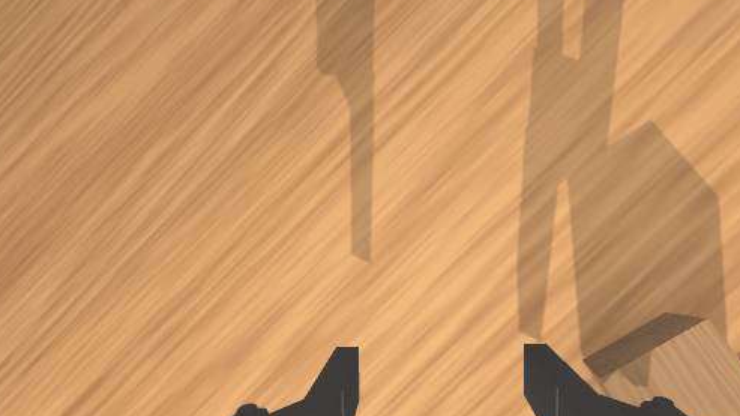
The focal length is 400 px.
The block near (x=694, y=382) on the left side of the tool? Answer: No.
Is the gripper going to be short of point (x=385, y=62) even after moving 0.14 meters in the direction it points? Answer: No.
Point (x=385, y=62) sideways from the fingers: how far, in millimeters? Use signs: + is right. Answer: -24
